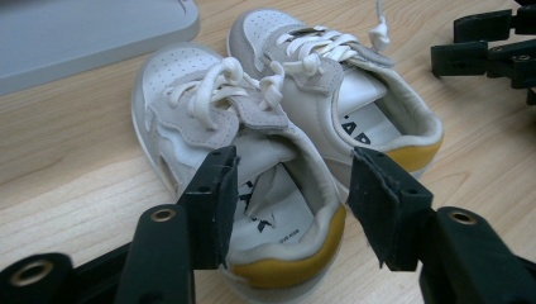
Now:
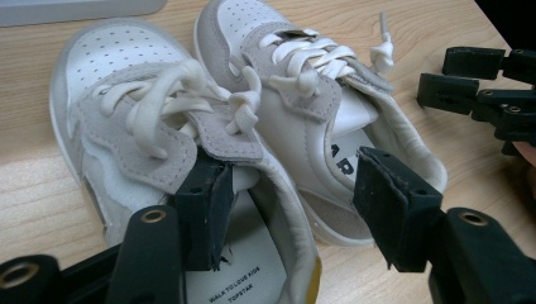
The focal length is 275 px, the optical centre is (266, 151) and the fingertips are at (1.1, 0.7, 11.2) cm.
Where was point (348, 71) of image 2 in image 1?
[351, 54]
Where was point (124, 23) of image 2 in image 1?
[180, 46]
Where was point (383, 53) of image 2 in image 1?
[379, 34]
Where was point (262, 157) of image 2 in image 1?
[287, 125]
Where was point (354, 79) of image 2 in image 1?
[357, 59]
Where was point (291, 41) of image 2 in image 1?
[302, 37]
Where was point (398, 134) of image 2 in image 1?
[406, 103]
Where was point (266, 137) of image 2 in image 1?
[290, 115]
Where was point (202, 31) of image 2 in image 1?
[233, 41]
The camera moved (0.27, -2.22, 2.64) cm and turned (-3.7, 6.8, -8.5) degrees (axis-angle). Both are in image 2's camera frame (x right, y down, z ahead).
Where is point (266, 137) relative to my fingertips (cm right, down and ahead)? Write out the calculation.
Match in image 1: (290, 115)
Lens distortion: small
Without the rotation = (290, 115) rotated by (3.7, -6.8, 8.5) degrees = (264, 99)
Parallax in y = 99 − 137 = -38 px
Pixels from centre = 99 − 151 = -52 px
Depth = (focal length × move down − pixels from centre × move ahead) ÷ parallax = (275 × (-2.22) − (-52) × 2.64) ÷ (-38) = (-610.5 − (-137.28)) ÷ (-38) = -473.22 ÷ (-38) = 12.5 cm
Right of the camera = (x − centre x) × depth ÷ focal length = (266 − 266) × 12.5 ÷ 275 = 0.0 cm
Down from the camera = (y − centre y) × depth ÷ focal length = (137 − 151) × 12.5 ÷ 275 = -0.6 cm
From the fingertips = (right, down, depth) − fingertips = (0.0, -0.6, 12.5) − (1.1, 0.7, 11.2) = (-1.1, -1.3, 1.3) cm
Between the fingers? maybe
